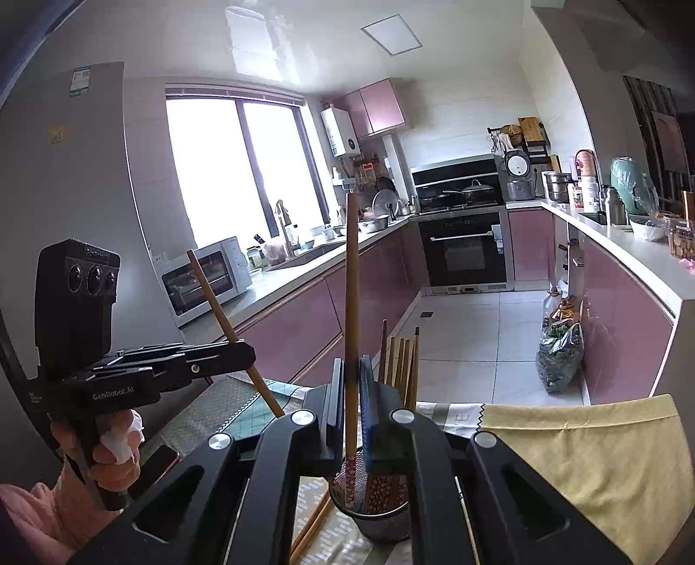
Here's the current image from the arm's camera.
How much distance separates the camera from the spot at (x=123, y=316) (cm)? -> 47.3 cm.
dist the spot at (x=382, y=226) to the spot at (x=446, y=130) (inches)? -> 57.2 in.
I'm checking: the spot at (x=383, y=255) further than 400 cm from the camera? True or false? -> False.
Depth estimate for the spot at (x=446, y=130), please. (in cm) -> 219.8 cm.
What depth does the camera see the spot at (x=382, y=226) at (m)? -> 1.888 m.
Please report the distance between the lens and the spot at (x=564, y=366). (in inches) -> 36.7 in.
